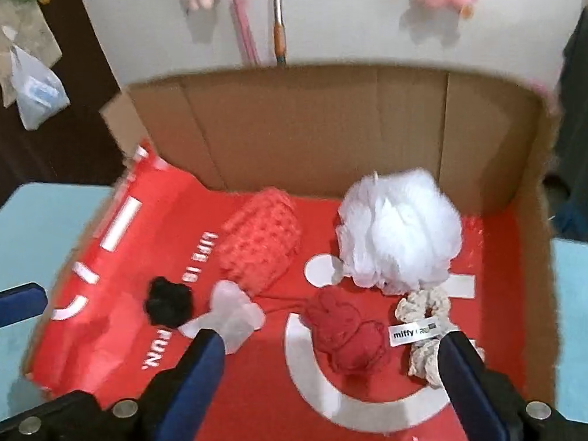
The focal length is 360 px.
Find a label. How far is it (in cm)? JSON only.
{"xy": [424, 329], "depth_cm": 22.1}
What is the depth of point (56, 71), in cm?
101.0
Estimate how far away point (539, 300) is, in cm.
19.1
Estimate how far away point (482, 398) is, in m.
0.076
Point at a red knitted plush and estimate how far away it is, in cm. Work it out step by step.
Pixel: (259, 245)
Opposite edges: (225, 277), (294, 208)
Span in pixels = √((294 − 225)² + (277 − 208)²) = 98 px
Physical span ≈ 7.3 cm
Depth = focal length × physical span / span in pixels = 360 × 7.3 / 98 = 26.8 cm
